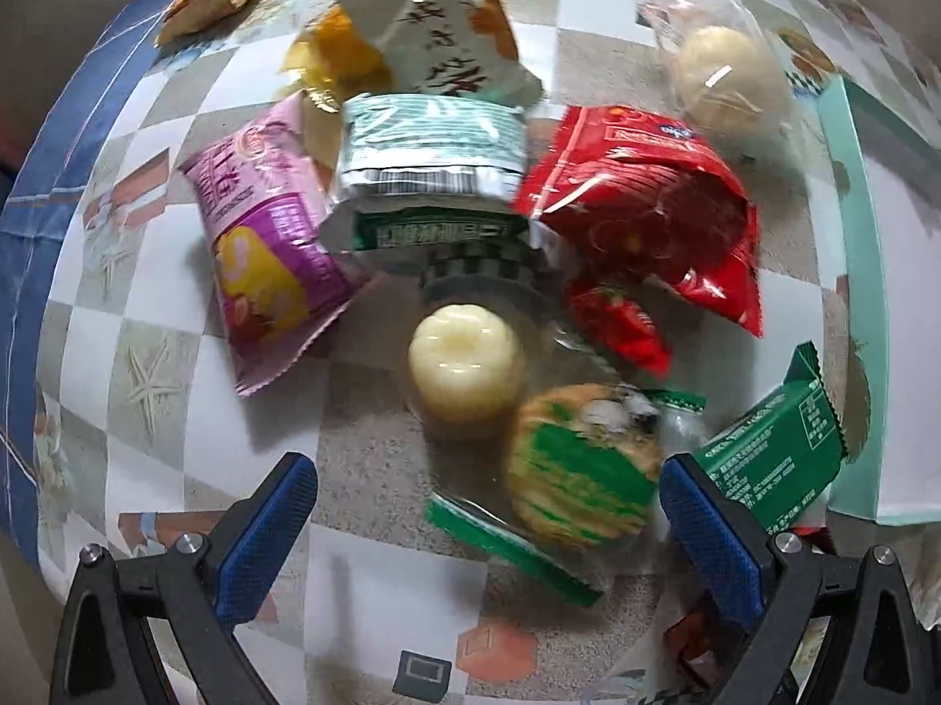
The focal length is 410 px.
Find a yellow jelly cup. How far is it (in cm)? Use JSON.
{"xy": [463, 372], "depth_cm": 10.1}
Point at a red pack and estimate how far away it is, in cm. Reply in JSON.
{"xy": [646, 216], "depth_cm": 11.0}
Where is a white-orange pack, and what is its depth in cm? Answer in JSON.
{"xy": [448, 44], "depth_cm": 12.5}
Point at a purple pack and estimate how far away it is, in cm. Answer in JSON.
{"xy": [268, 256], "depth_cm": 11.0}
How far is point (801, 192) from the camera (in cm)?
14.2
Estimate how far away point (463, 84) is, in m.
0.13
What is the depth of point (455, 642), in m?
0.12
